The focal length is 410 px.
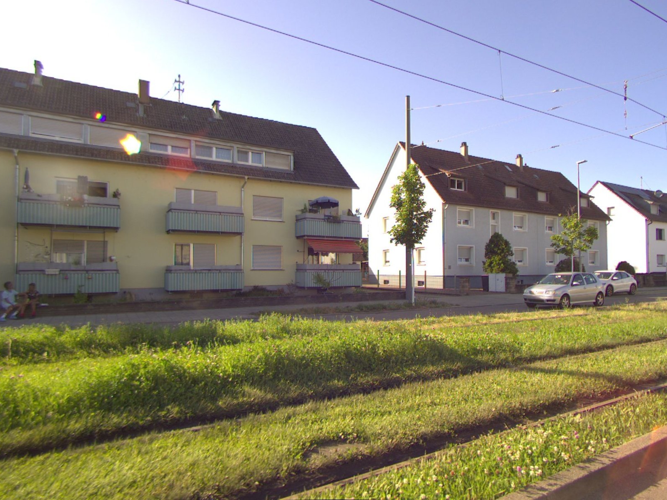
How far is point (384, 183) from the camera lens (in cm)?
3668

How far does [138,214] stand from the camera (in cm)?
2034

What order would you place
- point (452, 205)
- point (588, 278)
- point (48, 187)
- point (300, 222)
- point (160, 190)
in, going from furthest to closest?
point (452, 205) → point (300, 222) → point (160, 190) → point (48, 187) → point (588, 278)

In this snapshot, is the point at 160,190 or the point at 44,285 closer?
the point at 44,285

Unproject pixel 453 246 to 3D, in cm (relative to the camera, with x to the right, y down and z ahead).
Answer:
(911, -27, 3098)

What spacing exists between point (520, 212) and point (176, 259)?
28.3 metres

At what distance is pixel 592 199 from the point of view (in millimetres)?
49637

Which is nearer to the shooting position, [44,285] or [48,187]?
[44,285]

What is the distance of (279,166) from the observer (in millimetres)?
24294

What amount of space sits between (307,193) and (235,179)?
14.6ft

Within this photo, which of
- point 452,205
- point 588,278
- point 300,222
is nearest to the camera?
point 588,278

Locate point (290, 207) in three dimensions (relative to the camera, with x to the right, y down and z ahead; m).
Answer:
(-2.54, -2.42, 24.47)

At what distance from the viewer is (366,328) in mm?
9458

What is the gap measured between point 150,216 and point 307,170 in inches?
371

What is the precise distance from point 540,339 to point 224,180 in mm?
18813

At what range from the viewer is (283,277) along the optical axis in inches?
950

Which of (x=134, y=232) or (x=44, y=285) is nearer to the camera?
(x=44, y=285)

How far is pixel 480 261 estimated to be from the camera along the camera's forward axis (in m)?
29.4

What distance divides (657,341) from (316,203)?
63.5 feet

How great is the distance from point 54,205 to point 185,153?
6.71 metres

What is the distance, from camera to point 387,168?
36.3m

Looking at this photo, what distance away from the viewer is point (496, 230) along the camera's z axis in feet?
96.0

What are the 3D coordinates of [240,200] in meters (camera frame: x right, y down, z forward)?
(-5.15, -2.64, 22.89)
